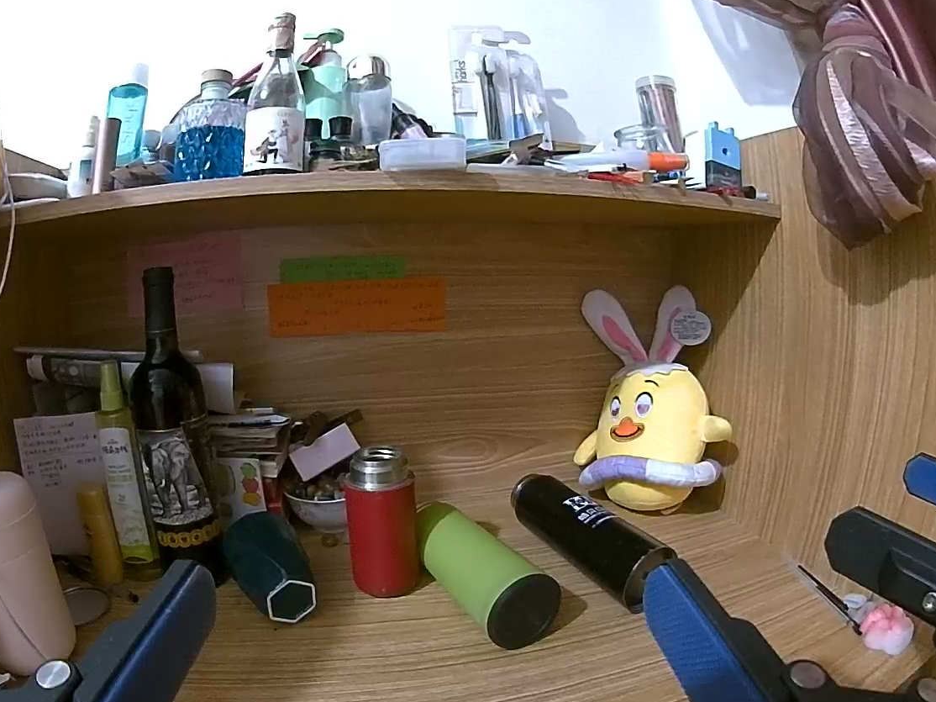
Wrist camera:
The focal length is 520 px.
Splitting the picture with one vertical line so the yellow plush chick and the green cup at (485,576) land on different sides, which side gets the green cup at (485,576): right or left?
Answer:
left
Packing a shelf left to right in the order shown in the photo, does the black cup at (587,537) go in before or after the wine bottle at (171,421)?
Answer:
after
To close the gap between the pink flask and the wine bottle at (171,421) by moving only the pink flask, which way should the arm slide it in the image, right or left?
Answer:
right
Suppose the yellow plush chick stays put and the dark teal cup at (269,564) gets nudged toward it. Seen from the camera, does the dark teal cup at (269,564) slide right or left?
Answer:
right
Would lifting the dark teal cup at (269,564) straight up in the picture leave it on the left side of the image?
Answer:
yes
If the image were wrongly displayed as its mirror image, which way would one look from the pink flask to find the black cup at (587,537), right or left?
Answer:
left
